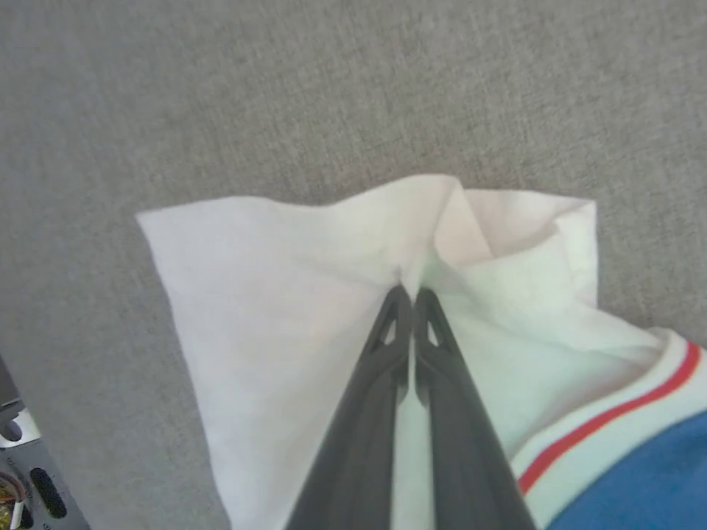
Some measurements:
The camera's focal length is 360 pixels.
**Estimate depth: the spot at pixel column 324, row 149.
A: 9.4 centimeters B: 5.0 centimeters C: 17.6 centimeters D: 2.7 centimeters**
A

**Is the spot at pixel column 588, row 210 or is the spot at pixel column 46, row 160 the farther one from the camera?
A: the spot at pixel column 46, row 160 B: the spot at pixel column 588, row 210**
A

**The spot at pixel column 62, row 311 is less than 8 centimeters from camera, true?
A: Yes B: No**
B

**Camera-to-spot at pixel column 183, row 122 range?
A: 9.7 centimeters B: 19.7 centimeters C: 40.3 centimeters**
A

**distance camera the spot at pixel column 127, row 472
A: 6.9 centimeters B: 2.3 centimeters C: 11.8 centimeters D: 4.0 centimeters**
C

